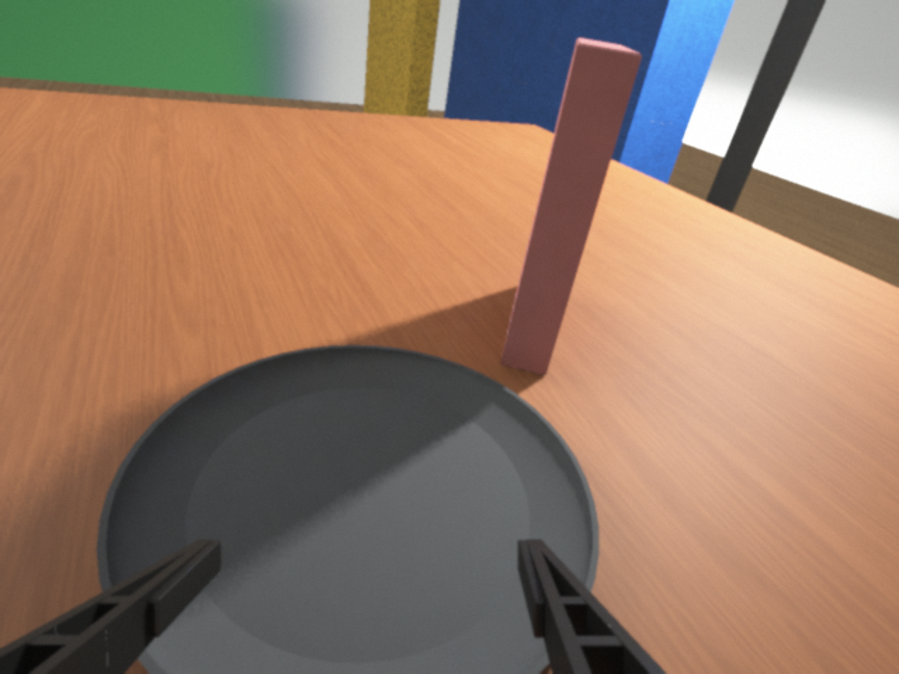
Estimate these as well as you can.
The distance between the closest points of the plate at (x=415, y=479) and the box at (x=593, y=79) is 2.6 cm.
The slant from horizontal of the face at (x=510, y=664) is 26°.
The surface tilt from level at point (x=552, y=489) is 18°.
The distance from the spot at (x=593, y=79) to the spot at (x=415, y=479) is 15.2 cm.
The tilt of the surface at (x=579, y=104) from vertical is 0°.
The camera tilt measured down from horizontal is 32°.
